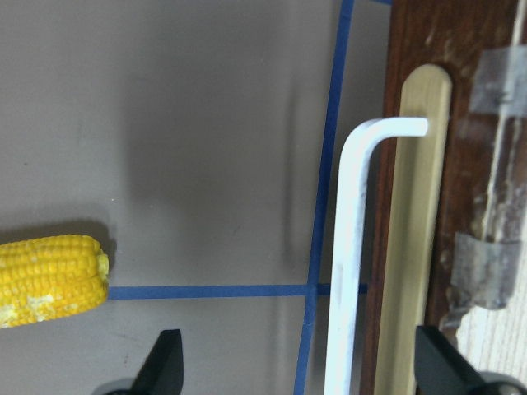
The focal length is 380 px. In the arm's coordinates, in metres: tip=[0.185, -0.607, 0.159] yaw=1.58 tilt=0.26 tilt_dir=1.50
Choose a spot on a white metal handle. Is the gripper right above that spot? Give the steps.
White metal handle: pixel (359, 146)
Going straight down, the gripper lands at: (233, 245)
Gap right in the picture ≈ 0.028 m
Gap up in the picture ≈ 0.079 m
Picture right, in the arm's axes = (cos(yaw), sin(yaw)) = (cos(1.58), sin(1.58)) = (-0.009, 1.000)
Picture up, in the arm's axes = (-sin(yaw), cos(yaw)) = (-1.000, -0.009)
Move = gap right · picture right + gap up · picture up = 0.028 · (-0.009, 1.000) + 0.079 · (-1.000, -0.009) = (-0.079, 0.027) m
Target = tip + move = (0.185, -0.607) + (-0.079, 0.027) = (0.106, -0.580) m
Distance to move = √((-0.079)² + 0.027²) = 0.083 m
Lined up (within 0.02 m)? 0.083 ≥ 0.02, so no
